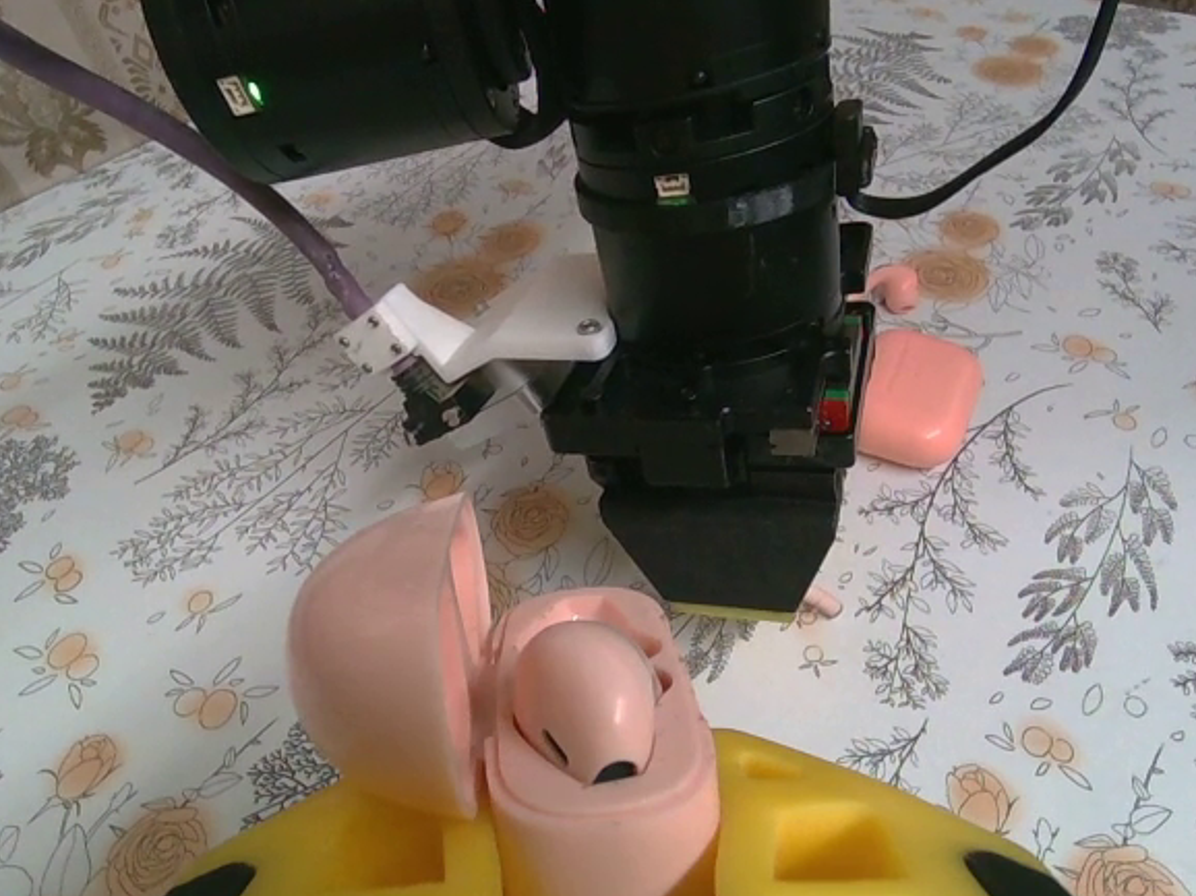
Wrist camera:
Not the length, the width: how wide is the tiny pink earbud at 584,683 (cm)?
1.2 centimetres
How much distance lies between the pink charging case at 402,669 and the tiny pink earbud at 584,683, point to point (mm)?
15 millimetres
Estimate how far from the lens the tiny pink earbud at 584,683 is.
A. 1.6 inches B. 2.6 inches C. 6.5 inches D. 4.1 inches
B. 2.6 inches
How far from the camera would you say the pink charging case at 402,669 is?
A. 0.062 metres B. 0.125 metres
A. 0.062 metres
